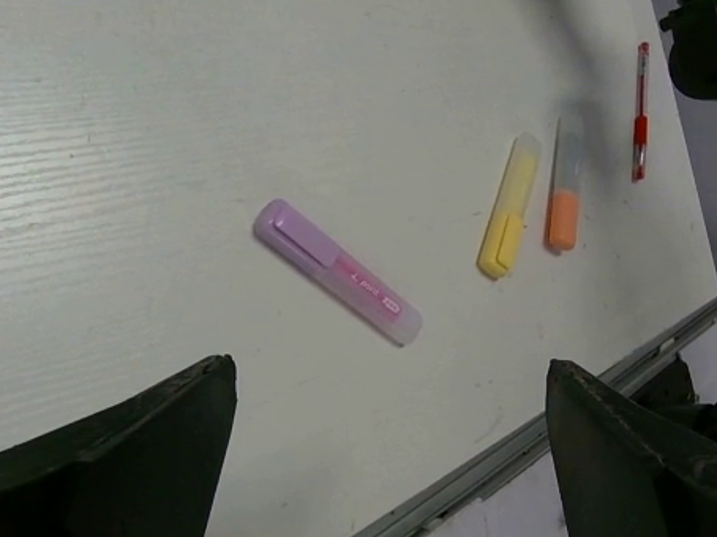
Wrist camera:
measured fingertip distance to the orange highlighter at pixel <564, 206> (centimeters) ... 36.8
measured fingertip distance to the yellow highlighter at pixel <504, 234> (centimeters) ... 30.2
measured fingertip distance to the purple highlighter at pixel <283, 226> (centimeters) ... 19.3
